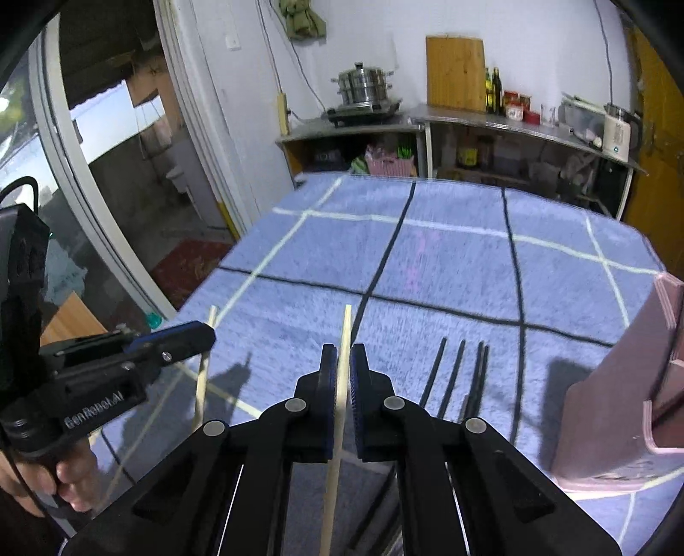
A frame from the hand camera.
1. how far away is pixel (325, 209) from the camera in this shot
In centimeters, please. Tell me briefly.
Close to 43.2cm.
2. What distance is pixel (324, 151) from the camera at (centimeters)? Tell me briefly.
It's about 126.4cm away.
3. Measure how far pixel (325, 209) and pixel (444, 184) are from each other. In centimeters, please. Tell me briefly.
Around 21.9cm.
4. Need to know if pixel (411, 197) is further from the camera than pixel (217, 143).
No
